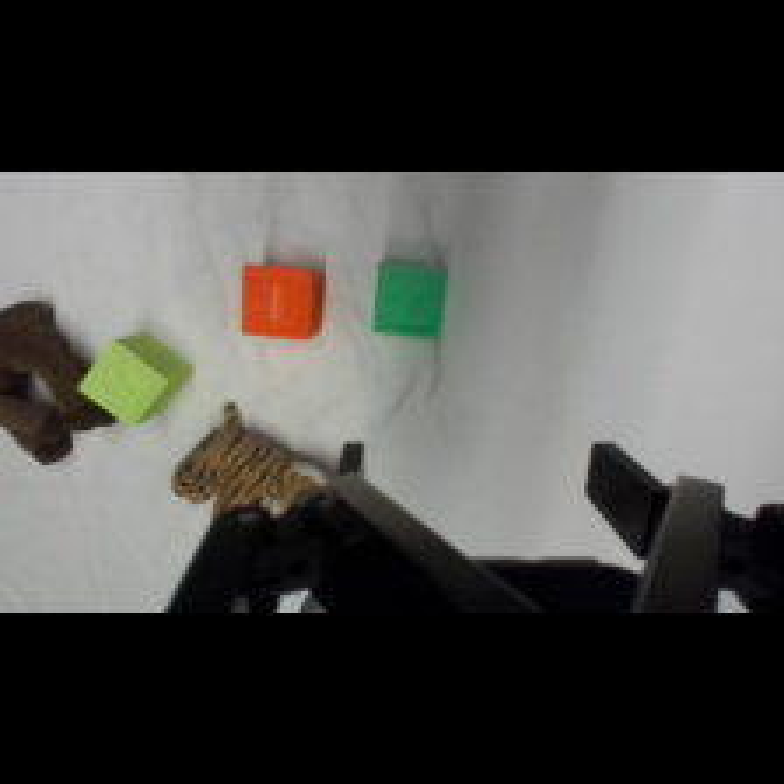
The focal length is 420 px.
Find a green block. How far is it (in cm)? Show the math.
Position in the image: (134, 379)
Opposite edges: (112, 411), (160, 347)
Apparent size = sqrt((160 - 112)^2 + (411 - 347)^2) = 80 px
Real size ≈ 6.6 cm
Distance from the camera = focal length * real size / apparent size = 420 * 6.6 / 80 = 34.6 cm
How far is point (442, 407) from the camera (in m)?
0.405
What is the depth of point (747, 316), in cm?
38.6
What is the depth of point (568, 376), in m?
0.398
